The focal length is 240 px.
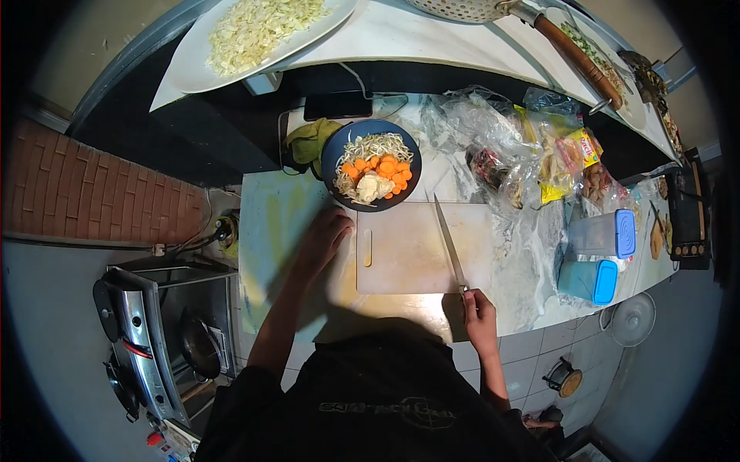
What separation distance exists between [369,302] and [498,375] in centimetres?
30.5

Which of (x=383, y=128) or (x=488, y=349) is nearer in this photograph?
(x=488, y=349)

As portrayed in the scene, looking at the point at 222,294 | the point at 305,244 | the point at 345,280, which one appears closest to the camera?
the point at 305,244

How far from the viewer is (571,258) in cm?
46.1

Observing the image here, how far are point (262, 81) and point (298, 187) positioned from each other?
0.26 meters

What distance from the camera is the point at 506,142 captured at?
445 millimetres

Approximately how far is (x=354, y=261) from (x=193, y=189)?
1.33m

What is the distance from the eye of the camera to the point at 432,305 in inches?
18.55

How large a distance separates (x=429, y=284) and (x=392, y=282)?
0.258 feet

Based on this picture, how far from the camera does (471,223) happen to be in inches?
18.82

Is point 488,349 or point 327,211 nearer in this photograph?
point 488,349

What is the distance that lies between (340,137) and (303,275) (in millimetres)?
290

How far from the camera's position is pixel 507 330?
461 millimetres

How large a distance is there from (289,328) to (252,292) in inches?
6.73

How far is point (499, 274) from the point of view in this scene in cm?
47.1

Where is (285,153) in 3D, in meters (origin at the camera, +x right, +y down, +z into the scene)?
(-0.181, -0.167, 0.492)

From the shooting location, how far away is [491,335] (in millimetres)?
346

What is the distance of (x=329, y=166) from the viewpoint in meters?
0.48

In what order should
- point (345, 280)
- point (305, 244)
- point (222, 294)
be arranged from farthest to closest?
point (222, 294) > point (345, 280) > point (305, 244)

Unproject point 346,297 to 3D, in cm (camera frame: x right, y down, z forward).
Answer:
(-4.2, 14.7, 49.2)

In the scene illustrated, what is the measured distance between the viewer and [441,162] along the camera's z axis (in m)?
0.50

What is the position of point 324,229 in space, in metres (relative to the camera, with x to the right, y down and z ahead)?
(-0.080, 0.002, 0.445)

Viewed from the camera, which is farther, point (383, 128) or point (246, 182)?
point (246, 182)
